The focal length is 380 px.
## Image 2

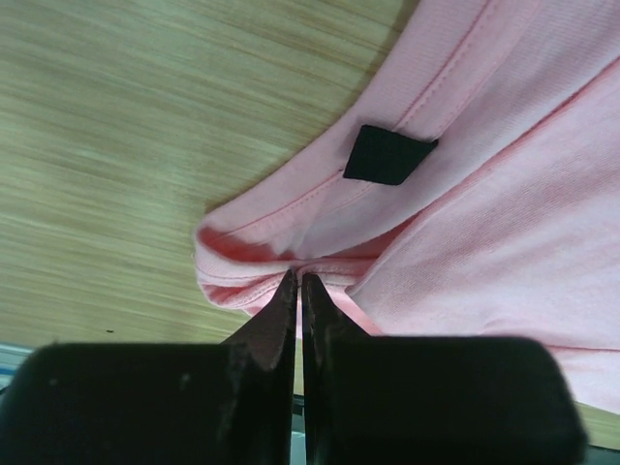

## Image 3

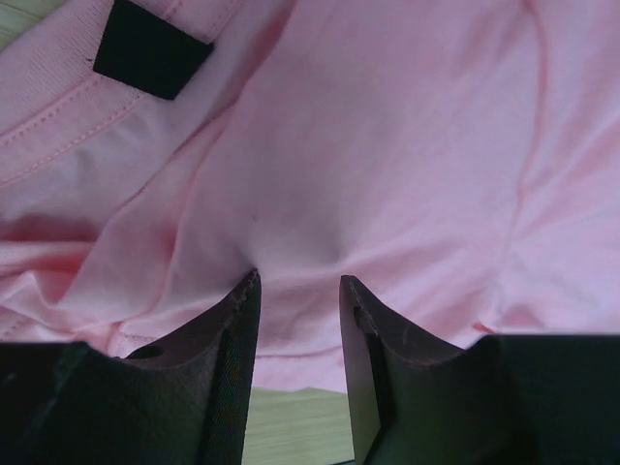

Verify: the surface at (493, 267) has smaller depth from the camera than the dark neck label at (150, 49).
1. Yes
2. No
2. No
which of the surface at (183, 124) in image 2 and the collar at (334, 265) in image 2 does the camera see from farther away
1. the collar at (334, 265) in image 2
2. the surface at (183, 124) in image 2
1. the collar at (334, 265) in image 2
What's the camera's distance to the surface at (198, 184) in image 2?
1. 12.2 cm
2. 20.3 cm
1. 12.2 cm
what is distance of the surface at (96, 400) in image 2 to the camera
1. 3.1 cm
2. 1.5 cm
1. 3.1 cm
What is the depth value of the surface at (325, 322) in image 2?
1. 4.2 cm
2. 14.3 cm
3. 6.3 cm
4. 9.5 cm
4. 9.5 cm
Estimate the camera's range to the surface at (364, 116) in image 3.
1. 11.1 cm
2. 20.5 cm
1. 11.1 cm
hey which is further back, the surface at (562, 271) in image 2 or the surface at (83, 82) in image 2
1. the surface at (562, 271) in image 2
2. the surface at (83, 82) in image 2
1. the surface at (562, 271) in image 2
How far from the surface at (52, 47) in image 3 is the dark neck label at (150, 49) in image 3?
1.9 cm
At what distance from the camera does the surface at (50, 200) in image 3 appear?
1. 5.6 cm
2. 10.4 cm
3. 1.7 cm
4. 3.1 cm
2. 10.4 cm
